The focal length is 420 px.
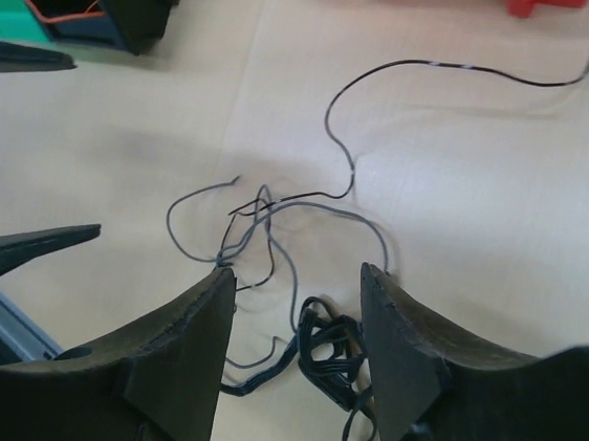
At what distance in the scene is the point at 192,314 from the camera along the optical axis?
0.320 ft

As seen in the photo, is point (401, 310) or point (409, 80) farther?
point (409, 80)

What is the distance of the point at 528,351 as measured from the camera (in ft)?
0.594

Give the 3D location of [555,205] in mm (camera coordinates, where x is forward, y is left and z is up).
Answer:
(181, -118, 7)

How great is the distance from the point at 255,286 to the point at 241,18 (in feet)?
0.631

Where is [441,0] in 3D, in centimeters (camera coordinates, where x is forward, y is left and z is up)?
(22.0, -8.0, 11.9)

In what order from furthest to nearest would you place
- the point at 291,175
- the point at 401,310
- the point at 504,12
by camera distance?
1. the point at 291,175
2. the point at 504,12
3. the point at 401,310

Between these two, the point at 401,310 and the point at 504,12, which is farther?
the point at 504,12

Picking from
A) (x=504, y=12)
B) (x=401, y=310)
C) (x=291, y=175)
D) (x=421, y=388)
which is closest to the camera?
(x=421, y=388)

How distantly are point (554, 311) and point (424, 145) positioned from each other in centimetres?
10.1

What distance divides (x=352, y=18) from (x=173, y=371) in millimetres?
234

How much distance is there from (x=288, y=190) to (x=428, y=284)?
0.104m

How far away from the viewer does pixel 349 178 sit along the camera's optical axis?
240mm

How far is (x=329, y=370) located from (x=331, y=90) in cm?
16.1

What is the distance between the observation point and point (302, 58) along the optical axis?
26.7 cm

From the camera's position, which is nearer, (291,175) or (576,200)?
(576,200)

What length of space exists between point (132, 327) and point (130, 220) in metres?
0.274

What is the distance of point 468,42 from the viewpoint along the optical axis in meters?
0.210

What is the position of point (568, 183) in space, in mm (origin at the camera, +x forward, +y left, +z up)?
(179, -123, 16)

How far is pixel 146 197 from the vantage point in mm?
338

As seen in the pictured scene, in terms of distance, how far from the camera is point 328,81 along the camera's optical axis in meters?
0.254

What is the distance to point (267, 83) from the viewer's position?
281 millimetres

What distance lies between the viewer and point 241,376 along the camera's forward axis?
0.268m
